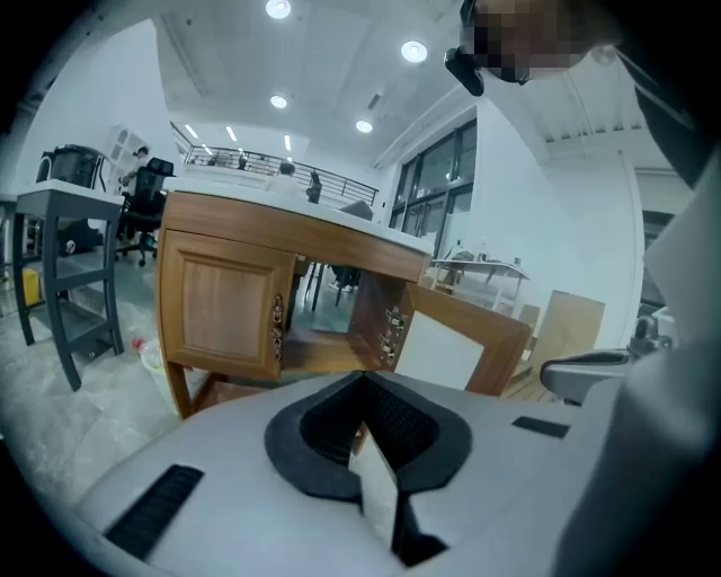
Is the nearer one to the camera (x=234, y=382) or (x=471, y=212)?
(x=234, y=382)

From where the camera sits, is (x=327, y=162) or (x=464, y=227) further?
(x=327, y=162)

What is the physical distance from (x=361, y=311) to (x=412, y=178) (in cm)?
546.9

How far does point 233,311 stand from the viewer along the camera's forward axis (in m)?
0.284

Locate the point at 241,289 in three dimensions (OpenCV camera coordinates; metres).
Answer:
(-0.226, 0.003, 0.283)

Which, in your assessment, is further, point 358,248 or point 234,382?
point 234,382

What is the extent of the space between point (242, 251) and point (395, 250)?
30.7 cm

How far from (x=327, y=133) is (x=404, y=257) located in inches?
262.04

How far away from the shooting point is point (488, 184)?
213.0 centimetres

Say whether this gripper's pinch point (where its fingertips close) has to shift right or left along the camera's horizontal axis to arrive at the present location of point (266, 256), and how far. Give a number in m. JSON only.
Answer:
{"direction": "left", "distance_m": 0.181}

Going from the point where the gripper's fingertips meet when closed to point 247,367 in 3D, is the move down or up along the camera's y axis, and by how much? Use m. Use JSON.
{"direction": "down", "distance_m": 0.118}

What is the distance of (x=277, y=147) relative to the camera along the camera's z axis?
4.332m

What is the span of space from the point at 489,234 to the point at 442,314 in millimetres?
2684

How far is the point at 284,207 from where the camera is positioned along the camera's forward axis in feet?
0.904

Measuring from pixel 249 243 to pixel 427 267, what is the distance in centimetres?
38.8

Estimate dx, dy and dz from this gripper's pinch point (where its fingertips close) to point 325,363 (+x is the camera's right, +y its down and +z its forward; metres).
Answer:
(-0.105, 0.151, 0.318)

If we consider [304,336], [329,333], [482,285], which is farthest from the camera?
[482,285]

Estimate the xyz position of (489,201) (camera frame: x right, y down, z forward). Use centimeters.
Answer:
(201.8, -136.3, 213.0)

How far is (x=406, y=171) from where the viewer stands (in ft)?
16.409

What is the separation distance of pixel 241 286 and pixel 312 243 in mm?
159

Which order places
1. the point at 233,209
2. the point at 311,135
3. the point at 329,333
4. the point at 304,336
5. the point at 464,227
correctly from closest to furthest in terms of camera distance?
1. the point at 233,209
2. the point at 304,336
3. the point at 329,333
4. the point at 464,227
5. the point at 311,135

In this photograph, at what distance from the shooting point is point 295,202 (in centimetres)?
28.0

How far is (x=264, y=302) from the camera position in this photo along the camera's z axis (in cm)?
30.0

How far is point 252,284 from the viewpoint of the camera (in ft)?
0.947

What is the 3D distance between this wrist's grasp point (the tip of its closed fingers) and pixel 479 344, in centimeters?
19.5

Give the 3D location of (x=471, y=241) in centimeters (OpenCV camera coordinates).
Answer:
(176.2, -73.4, 239.2)

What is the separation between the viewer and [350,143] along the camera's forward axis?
4.883m
